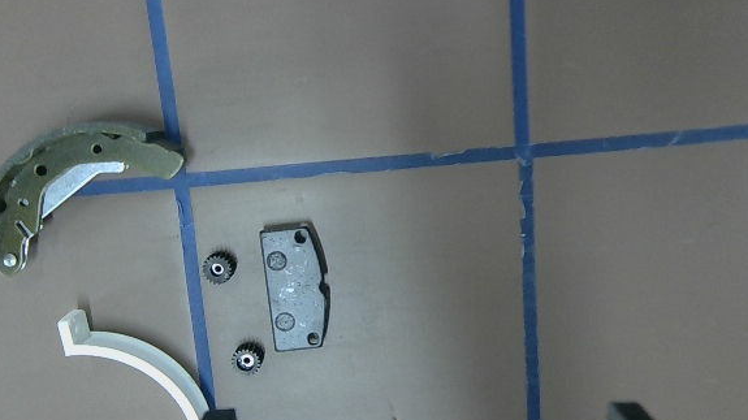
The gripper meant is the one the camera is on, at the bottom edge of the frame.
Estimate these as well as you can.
| the gears near (x=219, y=268) depth | 16.8 inches. |
| L/R offset from the gripper to the brake shoe near (x=60, y=181) | 8.8 inches to the left. |
| sideways alignment to the gears near (x=219, y=268) | 4.8 inches to the left. |
| sensor-to-brake shoe near (x=60, y=181) distance | 16.1 inches. |
